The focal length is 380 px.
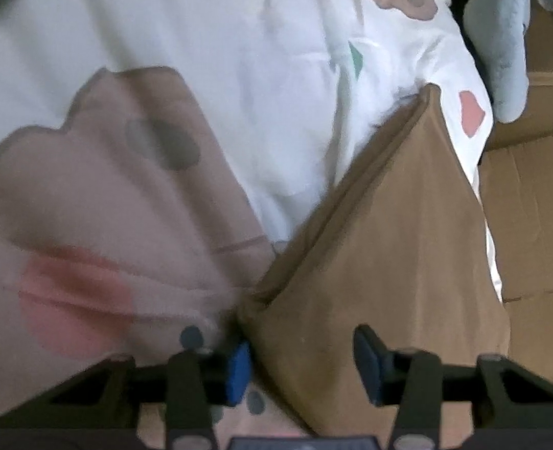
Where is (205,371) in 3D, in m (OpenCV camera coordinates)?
(-0.020, 0.040, 0.097)

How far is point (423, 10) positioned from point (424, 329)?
34.5 centimetres

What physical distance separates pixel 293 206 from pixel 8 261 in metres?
0.12

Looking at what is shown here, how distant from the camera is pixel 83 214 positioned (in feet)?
0.33

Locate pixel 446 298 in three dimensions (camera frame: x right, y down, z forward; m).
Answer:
(0.143, 0.061, 0.292)

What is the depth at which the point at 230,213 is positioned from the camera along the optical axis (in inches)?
5.76

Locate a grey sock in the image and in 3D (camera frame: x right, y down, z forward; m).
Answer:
(504, 33), at (0.301, -0.266, 0.395)

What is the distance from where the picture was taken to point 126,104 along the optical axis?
0.12 meters

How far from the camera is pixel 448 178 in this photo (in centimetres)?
33.0

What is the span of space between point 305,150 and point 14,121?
137 millimetres

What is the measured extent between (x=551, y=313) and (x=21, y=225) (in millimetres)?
769

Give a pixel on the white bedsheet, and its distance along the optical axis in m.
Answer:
[205,38], 0.153 m

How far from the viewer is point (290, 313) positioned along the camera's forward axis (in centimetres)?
15.1

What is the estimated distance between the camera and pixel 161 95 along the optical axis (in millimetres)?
132

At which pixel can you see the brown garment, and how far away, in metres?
(389,253), 0.223 metres

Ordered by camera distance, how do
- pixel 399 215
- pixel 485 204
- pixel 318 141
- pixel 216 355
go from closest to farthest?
pixel 216 355 → pixel 318 141 → pixel 399 215 → pixel 485 204

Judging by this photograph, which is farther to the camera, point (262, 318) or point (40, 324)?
point (262, 318)

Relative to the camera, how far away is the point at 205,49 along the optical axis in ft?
0.50

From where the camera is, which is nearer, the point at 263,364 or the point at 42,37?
the point at 42,37

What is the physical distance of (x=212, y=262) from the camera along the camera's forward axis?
13.5 centimetres
